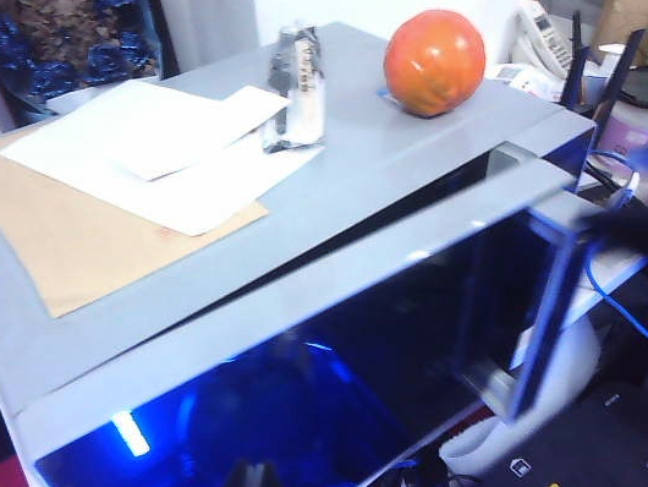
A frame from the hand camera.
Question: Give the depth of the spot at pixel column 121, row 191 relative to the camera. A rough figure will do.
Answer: 0.38 m

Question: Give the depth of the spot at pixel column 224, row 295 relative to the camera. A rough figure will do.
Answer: 0.31 m

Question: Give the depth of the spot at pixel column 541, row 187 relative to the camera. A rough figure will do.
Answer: 0.38 m

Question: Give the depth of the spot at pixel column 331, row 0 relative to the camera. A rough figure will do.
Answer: 0.76 m

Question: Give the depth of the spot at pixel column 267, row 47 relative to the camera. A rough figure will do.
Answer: 0.57 m

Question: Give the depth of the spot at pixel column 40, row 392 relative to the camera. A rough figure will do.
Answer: 0.26 m

